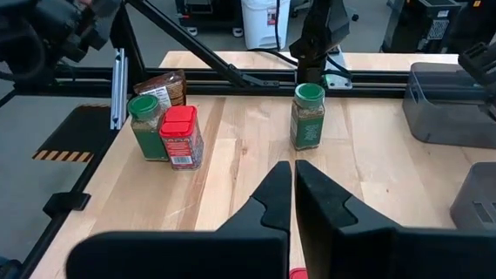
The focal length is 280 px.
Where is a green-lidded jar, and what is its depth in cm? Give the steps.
Pixel: (308, 107)
Opposite edges: (292, 115), (323, 117)
Size in pixels = √((323 - 292)² + (117 - 115)²) = 31 px
Real size ≈ 4.8 cm
Distance from the camera = focal length · real size / size in pixels = 280 · 4.8 / 31 = 43.4 cm
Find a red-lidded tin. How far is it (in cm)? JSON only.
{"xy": [178, 131], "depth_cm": 40.0}
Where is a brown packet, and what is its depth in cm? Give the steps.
Pixel: (165, 86)
Opposite edges: (135, 92), (186, 87)
Size in pixels = √((186 - 135)² + (92 - 87)²) = 51 px
Real size ≈ 7.6 cm
Distance from the camera = focal length · real size / size in pixels = 280 · 7.6 / 51 = 41.7 cm
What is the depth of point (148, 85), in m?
0.433
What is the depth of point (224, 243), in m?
0.035
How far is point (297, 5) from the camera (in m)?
3.122
